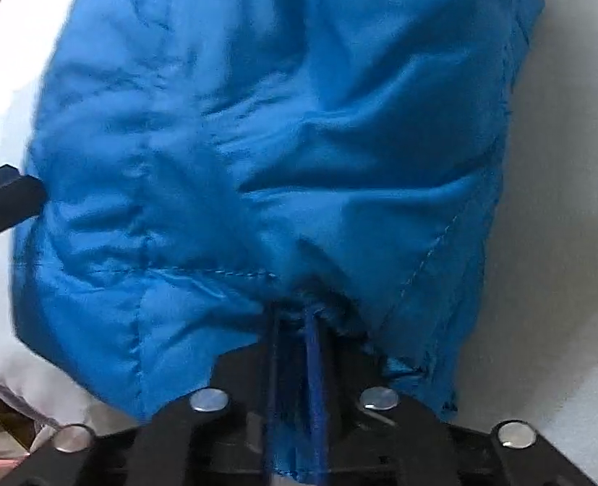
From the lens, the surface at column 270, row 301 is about four inches away.
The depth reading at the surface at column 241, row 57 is four inches.
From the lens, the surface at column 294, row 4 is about four inches away.
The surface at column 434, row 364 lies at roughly four inches from the camera.
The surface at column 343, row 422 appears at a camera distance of three inches.
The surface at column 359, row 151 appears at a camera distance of three inches.
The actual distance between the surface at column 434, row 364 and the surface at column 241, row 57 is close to four inches.
